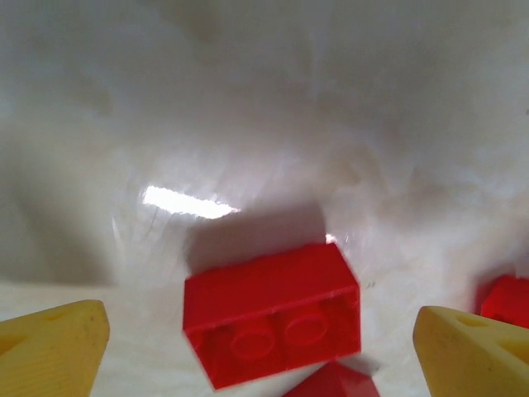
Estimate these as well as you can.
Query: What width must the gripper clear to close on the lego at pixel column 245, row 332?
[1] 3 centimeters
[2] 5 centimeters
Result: 2
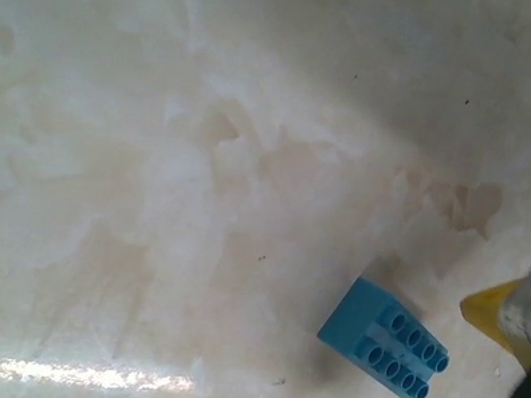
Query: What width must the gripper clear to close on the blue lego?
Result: 3 centimeters.
